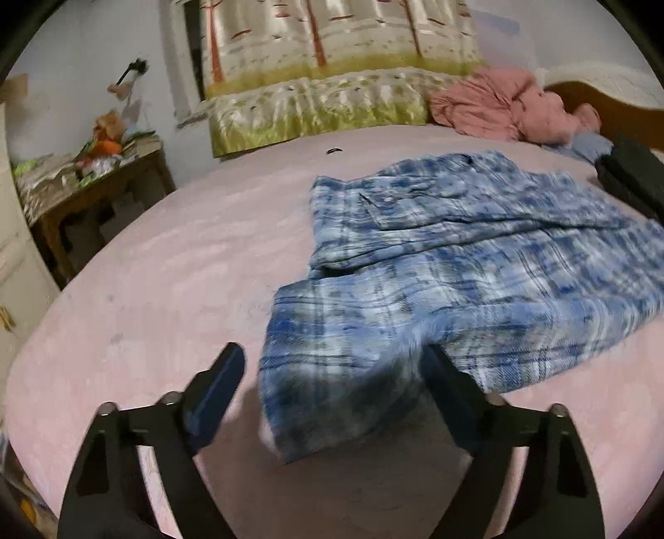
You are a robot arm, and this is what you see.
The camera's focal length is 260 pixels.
Question: How far back from the lens is the spot at pixel <227, 135>? Answer in a sentence.
Answer: The depth is 105.1cm.

Question: Could you estimate how far the spot at pixel <259, 287> is from the camera? Answer in a sentence.
Answer: That's 22.9cm.

Question: Based on this photo, what's the distance between the spot at pixel <274, 96> and the spot at pixel <205, 145>? Answer in a sentence.
Answer: The distance is about 50.6cm.

Question: Is the spot at pixel <274, 96> out past 200cm from the camera? Write 1 for yes and 0 for no.
Answer: 0

Question: How far into the scene is the spot at pixel <163, 372>, counting from the camera? Tell me briefly.
Answer: About 15.8cm.

Question: Is the spot at pixel <203, 282> further back in the scene than the spot at pixel <205, 145>? Write 1 for yes and 0 for no.
Answer: 0

